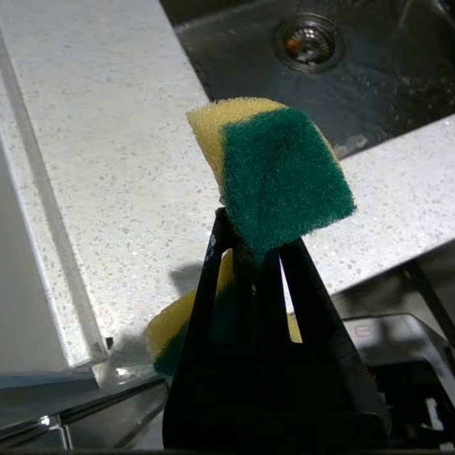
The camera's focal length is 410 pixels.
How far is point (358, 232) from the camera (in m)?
0.330
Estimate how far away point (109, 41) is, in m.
0.389
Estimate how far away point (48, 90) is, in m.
0.373
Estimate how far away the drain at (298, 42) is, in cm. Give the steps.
Real size: about 11.2 cm
Opposite edges: (273, 42), (342, 42)
Size in the image = 342 - 273 = 69 px
Depth = focal length * real size / size in the image = 410 * 11.2 / 69 = 66.6 cm
